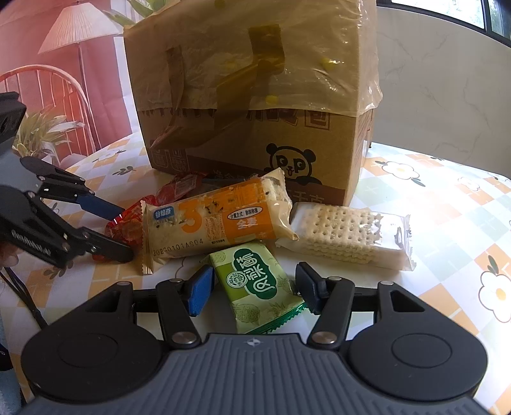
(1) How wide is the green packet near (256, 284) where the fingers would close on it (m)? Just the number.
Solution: 0.036
